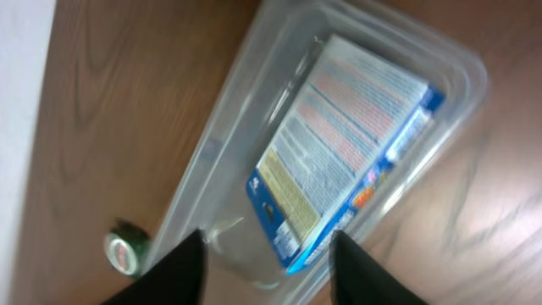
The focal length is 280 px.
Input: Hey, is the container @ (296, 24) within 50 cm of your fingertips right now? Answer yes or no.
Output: yes
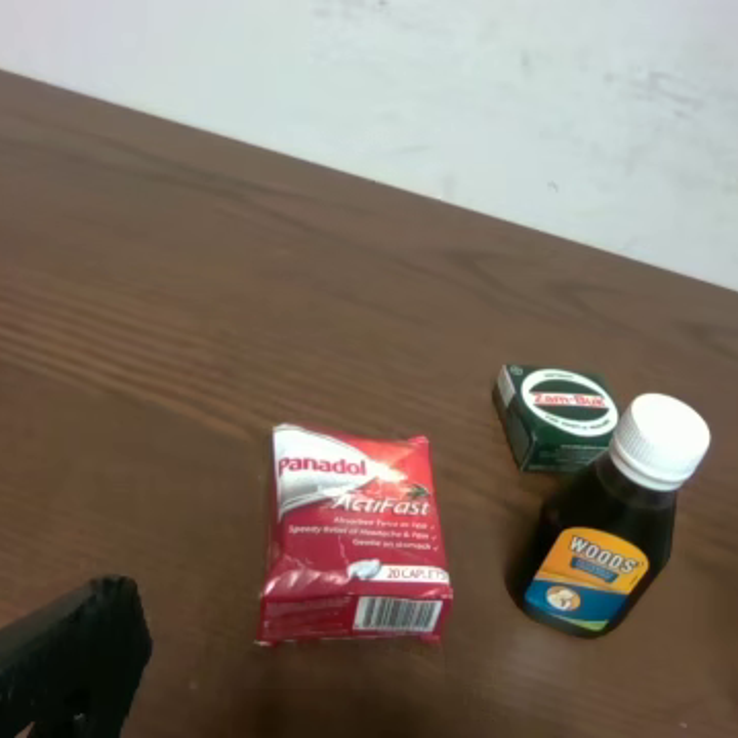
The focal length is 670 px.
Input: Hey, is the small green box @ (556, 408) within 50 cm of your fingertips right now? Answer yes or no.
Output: yes
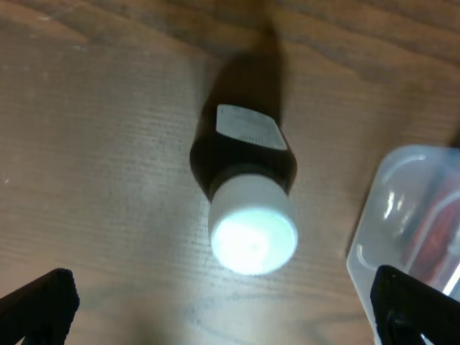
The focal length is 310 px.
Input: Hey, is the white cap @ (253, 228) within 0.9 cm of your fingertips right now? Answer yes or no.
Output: no
